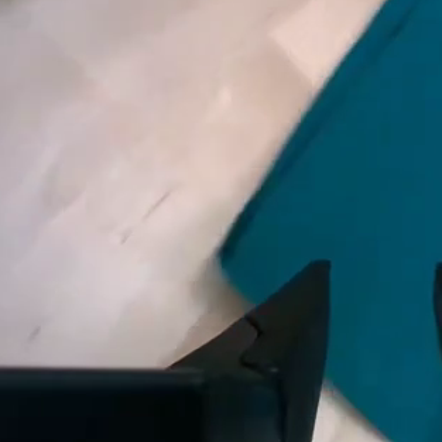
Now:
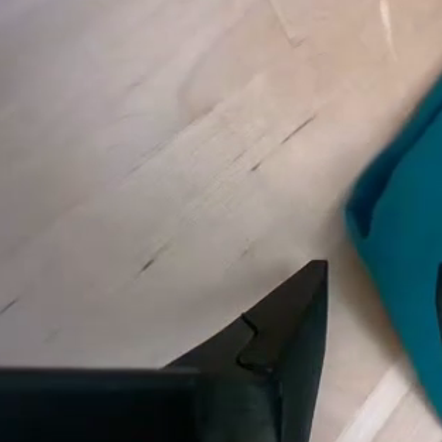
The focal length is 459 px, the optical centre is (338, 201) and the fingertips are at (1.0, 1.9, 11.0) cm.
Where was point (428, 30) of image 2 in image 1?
[272, 102]
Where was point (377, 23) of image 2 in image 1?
[219, 105]
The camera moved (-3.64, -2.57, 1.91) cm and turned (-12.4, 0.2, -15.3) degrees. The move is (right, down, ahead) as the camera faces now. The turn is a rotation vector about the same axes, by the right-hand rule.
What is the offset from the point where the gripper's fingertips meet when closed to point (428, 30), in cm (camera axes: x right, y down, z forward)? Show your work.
Match in image 1: (272, 102)
Lens distortion: small
Without the rotation = (272, 102) rotated by (12.4, -0.2, 15.3) degrees = (310, -24)
Shift in x = 310 - 428 = -118 px
Pixels from centre = 310 - 338 = -28 px
Depth = (focal length · move right - pixels from centre · move ahead) / shift = (459 · (-3.64) - (-28) · 1.91) / (-118) = (-1670.76 - (-53.48)) / (-118) = -1617.28 / (-118) = 13.7 cm
Right of the camera = (x - centre x) · depth / focal length = (428 - 338) · 13.7 / 459 = 2.7 cm
Down from the camera = (y - centre y) · depth / focal length = (30 - 201) · 13.7 / 459 = -5.1 cm
From the fingertips = (right, down, depth) - fingertips = (2.7, -5.1, 13.7) - (1.0, 1.9, 11.0) = (1.7, -7.0, 2.7) cm
Between the fingers? no
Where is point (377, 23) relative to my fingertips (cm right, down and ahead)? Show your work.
Match in image 1: (219, 105)
Lens distortion: small
Without the rotation = (219, 105) rotated by (12.4, -0.2, 15.3) degrees = (254, -36)
Shift in x = 254 - 377 = -123 px
Pixels from centre = 254 - 338 = -84 px
Depth = (focal length · move right - pixels from centre · move ahead) / shift = (459 · (-3.64) - (-84) · 1.91) / (-123) = (-1670.76 - (-160.44)) / (-123) = -1510.32 / (-123) = 12.3 cm
Right of the camera = (x - centre x) · depth / focal length = (377 - 338) · 12.3 / 459 = 1.0 cm
Down from the camera = (y - centre y) · depth / focal length = (23 - 201) · 12.3 / 459 = -4.8 cm
From the fingertips = (right, down, depth) - fingertips = (1.0, -4.8, 12.3) - (1.0, 1.9, 11.0) = (0.0, -6.7, 1.3) cm
Between the fingers? no
